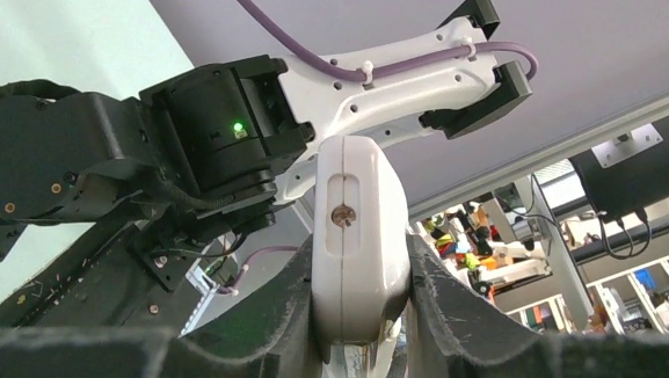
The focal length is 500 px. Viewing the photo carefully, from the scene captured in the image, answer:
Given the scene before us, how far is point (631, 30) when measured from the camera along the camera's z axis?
0.717 m

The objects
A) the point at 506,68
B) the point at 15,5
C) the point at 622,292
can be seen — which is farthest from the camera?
the point at 622,292

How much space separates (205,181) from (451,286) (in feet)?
0.730

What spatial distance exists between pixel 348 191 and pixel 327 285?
2.1 cm

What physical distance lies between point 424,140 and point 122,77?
0.473 meters

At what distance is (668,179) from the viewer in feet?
2.714

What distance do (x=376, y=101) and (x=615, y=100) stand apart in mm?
611

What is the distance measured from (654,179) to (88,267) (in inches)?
34.67

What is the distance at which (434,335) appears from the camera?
0.246 ft

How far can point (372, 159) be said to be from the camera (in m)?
0.111

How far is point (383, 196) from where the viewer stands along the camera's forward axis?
0.107 m

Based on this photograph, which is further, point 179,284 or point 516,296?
point 516,296

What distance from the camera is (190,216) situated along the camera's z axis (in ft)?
1.969

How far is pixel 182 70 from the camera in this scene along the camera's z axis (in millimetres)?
782

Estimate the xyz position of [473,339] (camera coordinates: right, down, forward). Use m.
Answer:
(0.020, 0.022, 0.071)

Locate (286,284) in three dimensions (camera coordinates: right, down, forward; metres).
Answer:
(-0.009, 0.019, 0.102)

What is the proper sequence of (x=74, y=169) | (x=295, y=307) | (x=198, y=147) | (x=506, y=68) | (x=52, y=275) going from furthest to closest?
(x=52, y=275)
(x=506, y=68)
(x=198, y=147)
(x=74, y=169)
(x=295, y=307)

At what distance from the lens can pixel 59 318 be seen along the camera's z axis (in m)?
0.450

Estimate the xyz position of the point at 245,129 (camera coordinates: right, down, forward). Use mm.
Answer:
(-51, -35, 295)

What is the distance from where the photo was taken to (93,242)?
0.520 meters

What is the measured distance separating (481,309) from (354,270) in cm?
2.6

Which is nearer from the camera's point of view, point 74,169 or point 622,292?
point 74,169

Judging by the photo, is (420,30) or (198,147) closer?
(198,147)
